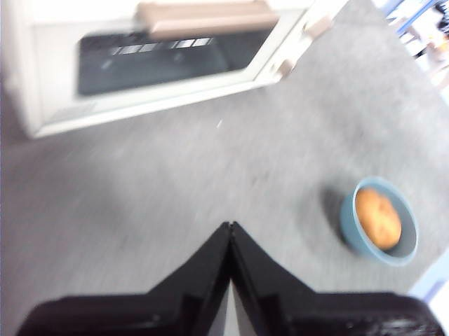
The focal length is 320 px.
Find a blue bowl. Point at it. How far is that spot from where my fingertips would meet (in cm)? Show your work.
Where the fingertips would meet: pixel (232, 244), depth: about 12.3 cm
Blue bowl: pixel (401, 253), depth: about 45.7 cm
Forward = object depth - fingertip depth = 45.7 - 12.3 = 33.4 cm
Right of the fingertips: about 24.4 cm
Down from the fingertips: about 9.2 cm
Straight-line distance = sqrt(forward^2 + right^2 + down^2) = sqrt(33.4^2 + 24.4^2 + 9.2^2) = 42.4 cm
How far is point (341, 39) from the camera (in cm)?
71.5
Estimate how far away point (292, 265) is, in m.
0.424
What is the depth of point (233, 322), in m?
0.362
